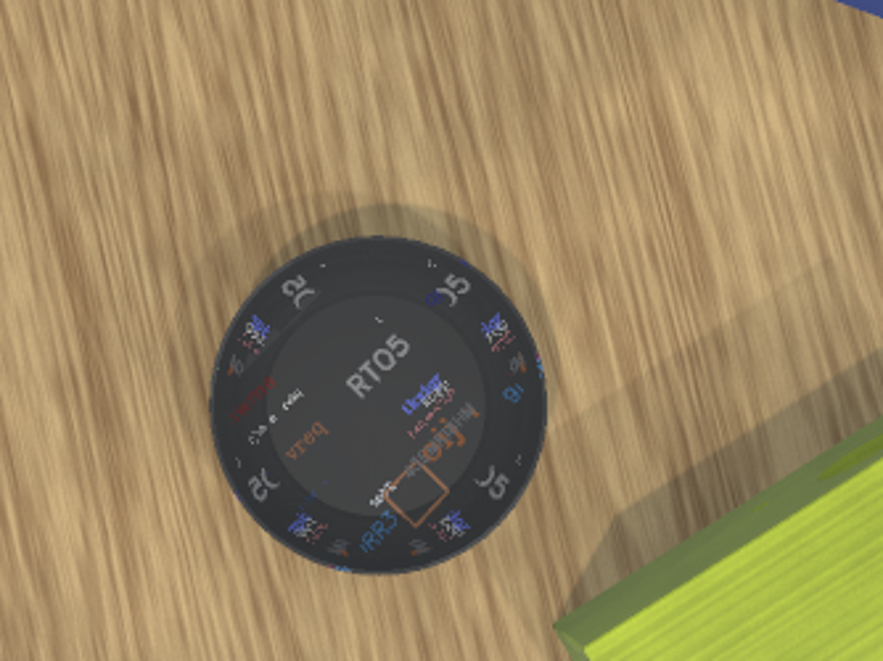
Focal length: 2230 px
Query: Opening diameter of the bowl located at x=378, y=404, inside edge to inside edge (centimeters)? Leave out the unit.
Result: 8.4
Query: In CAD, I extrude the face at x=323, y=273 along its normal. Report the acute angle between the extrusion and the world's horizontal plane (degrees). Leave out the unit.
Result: 39
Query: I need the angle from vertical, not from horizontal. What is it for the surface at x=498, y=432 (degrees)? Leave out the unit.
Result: 44
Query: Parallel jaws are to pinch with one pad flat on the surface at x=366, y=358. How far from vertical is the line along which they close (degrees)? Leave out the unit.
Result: 0
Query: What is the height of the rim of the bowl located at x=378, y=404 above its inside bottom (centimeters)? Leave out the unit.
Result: 1.7
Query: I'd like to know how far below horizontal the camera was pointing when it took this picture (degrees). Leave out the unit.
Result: 85
